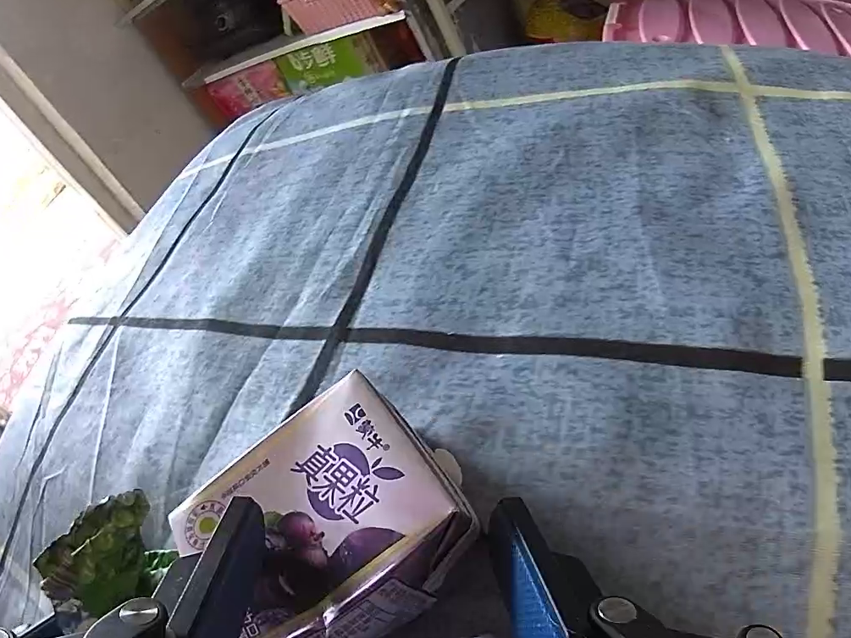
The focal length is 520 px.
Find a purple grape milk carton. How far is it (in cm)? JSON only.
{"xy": [368, 521], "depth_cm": 11.4}
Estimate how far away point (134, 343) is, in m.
0.268
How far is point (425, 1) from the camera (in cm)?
72.2
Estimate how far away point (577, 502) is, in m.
0.126
